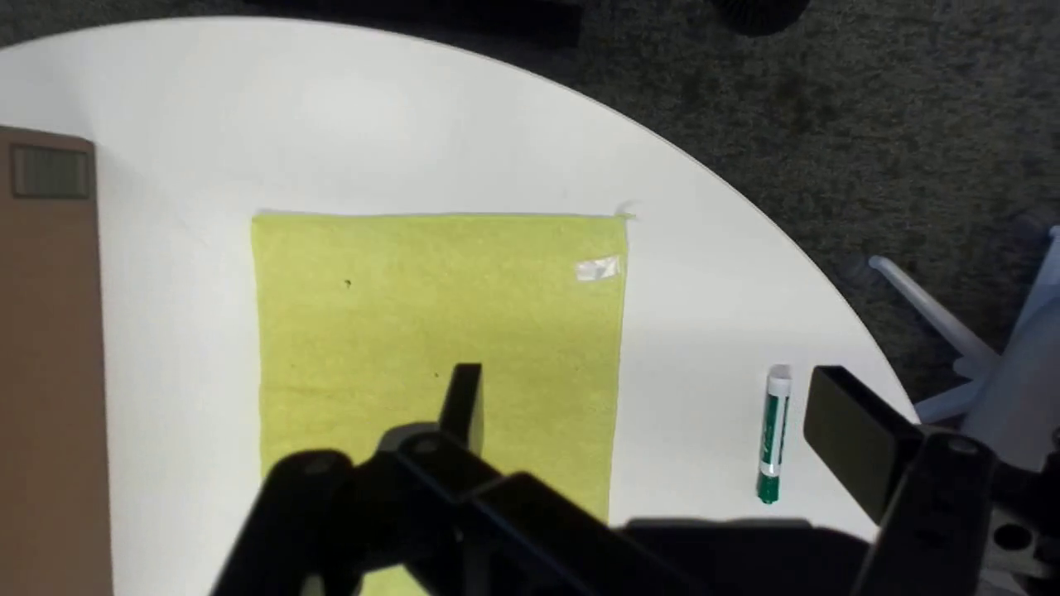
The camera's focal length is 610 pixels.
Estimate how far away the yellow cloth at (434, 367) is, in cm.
54.0
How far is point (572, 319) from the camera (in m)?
0.534
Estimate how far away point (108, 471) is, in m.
0.557
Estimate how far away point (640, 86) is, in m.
1.280
